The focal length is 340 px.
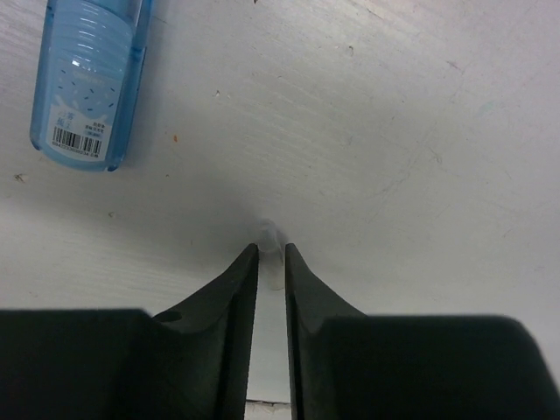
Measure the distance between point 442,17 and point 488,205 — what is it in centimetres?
8.7

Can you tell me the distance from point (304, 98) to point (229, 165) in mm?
37

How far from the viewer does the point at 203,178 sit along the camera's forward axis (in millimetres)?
130

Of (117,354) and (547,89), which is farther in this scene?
(547,89)

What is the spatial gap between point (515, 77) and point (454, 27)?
3.4 cm

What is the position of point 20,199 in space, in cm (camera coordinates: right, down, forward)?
(-9.7, -0.5, 12.4)

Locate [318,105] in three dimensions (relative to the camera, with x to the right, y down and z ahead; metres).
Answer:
(0.012, -0.038, 0.121)

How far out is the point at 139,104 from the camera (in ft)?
0.369

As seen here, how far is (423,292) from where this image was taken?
0.596 feet

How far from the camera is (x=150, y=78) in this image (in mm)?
109

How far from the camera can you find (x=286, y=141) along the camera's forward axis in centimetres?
12.7

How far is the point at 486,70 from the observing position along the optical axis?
0.405ft

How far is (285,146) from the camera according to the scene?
0.420 feet

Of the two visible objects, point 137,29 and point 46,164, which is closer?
point 137,29

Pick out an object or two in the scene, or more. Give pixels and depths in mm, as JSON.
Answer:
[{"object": "desk", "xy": [420, 122], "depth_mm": 130}, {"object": "pale blue tube", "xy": [92, 79], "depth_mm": 95}]

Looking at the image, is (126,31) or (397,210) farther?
(397,210)

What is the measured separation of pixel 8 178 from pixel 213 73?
8.2 centimetres

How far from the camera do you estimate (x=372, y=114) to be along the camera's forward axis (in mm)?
126
